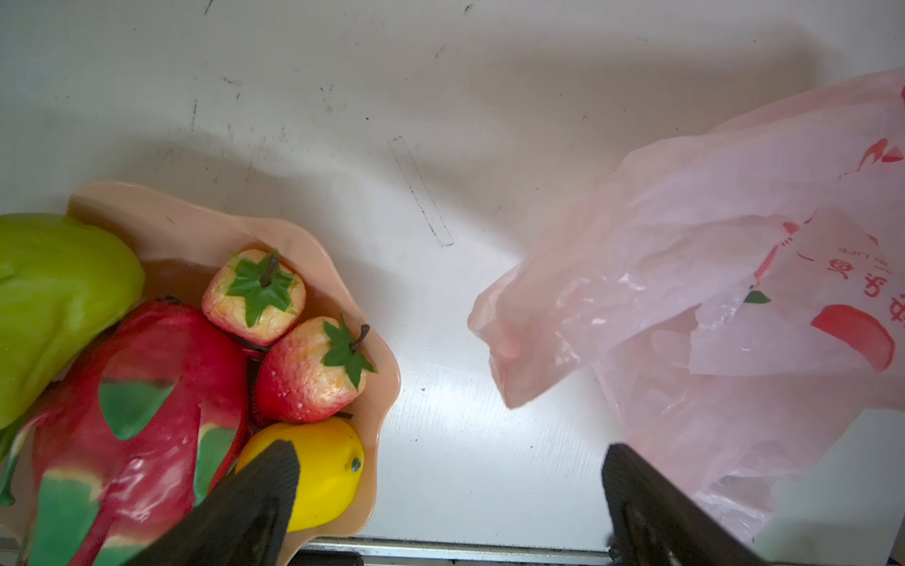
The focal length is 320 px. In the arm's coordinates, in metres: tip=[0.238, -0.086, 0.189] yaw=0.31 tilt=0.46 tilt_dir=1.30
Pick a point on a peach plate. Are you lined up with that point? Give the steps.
Peach plate: at (385, 387)
Going straight down, the gripper lands at: (395, 326)
Gap right in the image: about -0.012 m
Gap up in the image: about -0.025 m
Image right, in the arm's axes = (cos(yaw), sin(yaw)) = (cos(0.31), sin(0.31)) = (0.952, 0.305)
Image up, in the arm's axes = (-sin(yaw), cos(yaw)) = (-0.305, 0.952)
Move = gap right * image right + gap up * image up = -0.012 * (0.952, 0.305) + (-0.025) * (-0.305, 0.952) = (-0.004, -0.027) m
Target = tip + move = (0.238, -0.086) + (-0.004, -0.027) = (0.234, -0.113) m
Distance to move = sqrt((-0.004)^2 + (-0.027)^2) = 0.027 m
Lined up (within 0.02 m)? 0.027 >= 0.02, so no
